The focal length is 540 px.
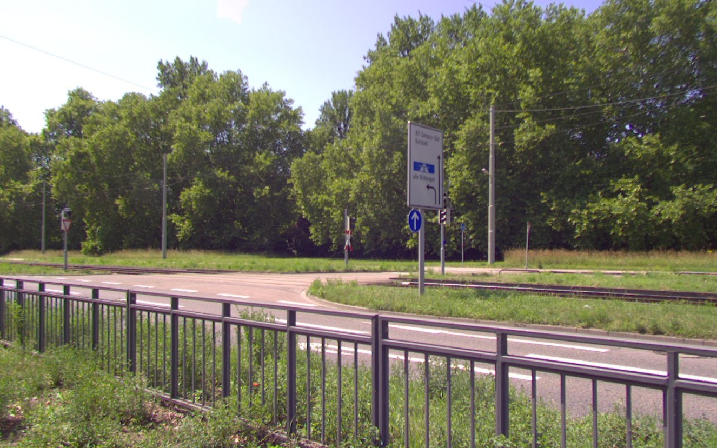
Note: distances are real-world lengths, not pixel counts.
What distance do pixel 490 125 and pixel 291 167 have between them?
92.8ft

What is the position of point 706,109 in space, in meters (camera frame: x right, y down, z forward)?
(26.62, -8.47, 42.34)

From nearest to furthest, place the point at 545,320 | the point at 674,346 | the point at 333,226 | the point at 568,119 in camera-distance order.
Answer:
the point at 674,346
the point at 545,320
the point at 568,119
the point at 333,226

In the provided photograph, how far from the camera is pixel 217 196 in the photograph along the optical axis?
203 ft

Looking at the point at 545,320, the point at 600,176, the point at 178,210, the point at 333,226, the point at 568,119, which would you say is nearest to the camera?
the point at 545,320

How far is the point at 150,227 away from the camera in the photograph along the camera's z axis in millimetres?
64885

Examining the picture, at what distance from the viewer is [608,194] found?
4052 centimetres

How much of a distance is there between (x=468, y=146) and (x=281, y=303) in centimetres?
3061

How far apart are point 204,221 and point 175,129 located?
1199cm

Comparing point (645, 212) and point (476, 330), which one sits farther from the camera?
point (645, 212)

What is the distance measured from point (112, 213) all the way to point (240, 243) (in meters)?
16.6

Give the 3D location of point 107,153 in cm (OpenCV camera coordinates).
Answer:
(-3198, -878, 6806)

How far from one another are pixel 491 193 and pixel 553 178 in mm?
14576

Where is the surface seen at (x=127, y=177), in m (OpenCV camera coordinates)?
(-28.85, -5.64, 66.59)

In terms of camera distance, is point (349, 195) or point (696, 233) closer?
point (696, 233)

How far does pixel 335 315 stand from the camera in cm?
1301

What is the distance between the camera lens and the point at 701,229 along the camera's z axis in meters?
38.0

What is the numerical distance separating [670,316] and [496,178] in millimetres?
32762

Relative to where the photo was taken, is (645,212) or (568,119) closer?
(645,212)

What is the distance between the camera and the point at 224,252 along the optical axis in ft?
210

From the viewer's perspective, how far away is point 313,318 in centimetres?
1229

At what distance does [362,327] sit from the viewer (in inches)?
427

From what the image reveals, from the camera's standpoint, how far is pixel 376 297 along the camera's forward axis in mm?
14194
